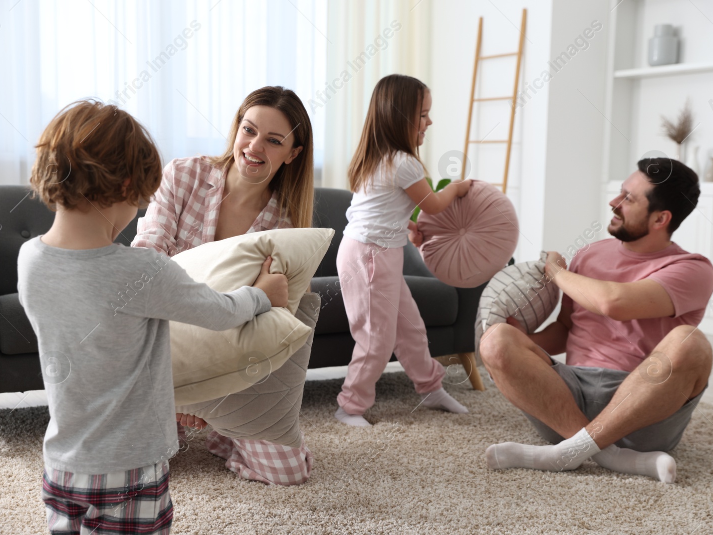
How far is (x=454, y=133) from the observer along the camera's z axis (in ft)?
15.9

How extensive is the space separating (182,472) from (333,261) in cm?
126

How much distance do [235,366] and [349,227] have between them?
3.47 ft

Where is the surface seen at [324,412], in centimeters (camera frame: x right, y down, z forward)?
(-11, 50, 239)

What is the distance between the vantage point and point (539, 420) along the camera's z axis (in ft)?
6.50

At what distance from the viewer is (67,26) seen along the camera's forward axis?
353 centimetres

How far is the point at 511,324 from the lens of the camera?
6.69ft

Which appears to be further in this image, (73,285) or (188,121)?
(188,121)

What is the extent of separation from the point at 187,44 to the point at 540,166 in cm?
222

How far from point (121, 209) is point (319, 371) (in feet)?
6.73

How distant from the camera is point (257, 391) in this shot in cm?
160

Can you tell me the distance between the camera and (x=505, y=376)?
1899 millimetres

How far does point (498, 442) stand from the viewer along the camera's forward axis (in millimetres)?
2109

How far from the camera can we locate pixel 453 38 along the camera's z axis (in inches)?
188

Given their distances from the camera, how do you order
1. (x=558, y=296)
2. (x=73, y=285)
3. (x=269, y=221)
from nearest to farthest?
(x=73, y=285), (x=269, y=221), (x=558, y=296)

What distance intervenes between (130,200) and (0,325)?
1.18 meters

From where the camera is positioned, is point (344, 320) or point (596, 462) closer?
point (596, 462)

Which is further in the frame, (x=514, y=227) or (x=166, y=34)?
(x=166, y=34)

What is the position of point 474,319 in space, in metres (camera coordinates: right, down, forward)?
(0.46, 0.20, 2.68)

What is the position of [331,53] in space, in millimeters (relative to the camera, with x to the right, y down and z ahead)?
(-163, -1394, 4476)

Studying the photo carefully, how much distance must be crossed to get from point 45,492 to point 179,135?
3.18m

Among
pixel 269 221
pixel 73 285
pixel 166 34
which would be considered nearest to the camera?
pixel 73 285

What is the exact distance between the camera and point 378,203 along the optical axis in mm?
2268
